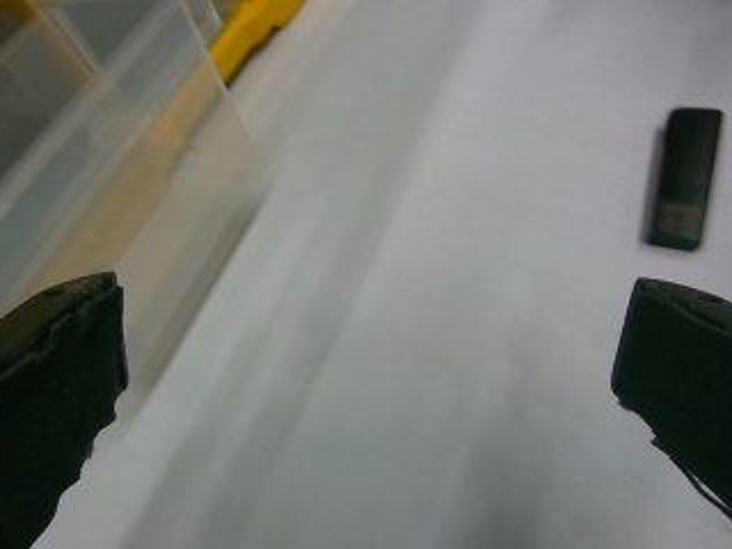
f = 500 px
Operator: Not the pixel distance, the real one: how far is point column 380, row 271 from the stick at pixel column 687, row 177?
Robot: 0.114 metres
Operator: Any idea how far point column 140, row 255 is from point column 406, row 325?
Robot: 0.138 metres
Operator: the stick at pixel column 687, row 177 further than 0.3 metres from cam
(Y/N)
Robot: N
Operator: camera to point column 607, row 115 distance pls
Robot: 0.222 metres
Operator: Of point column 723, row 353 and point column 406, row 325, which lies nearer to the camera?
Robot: point column 723, row 353
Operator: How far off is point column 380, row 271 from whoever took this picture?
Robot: 0.202 metres
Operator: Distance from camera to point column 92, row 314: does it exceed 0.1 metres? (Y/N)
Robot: N
